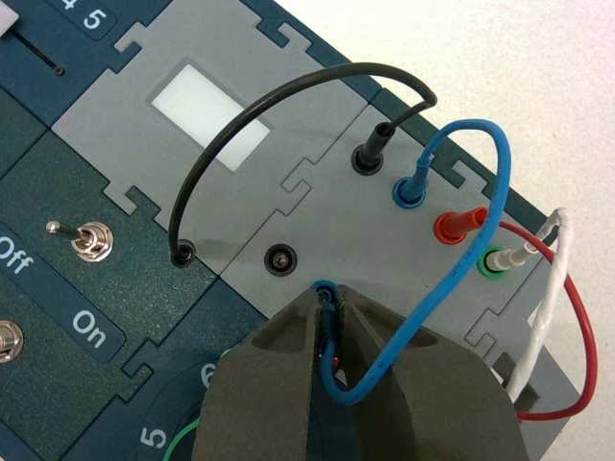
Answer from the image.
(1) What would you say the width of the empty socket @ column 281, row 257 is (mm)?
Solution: 13 millimetres.
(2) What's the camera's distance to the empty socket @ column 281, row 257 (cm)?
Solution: 16.8 centimetres.
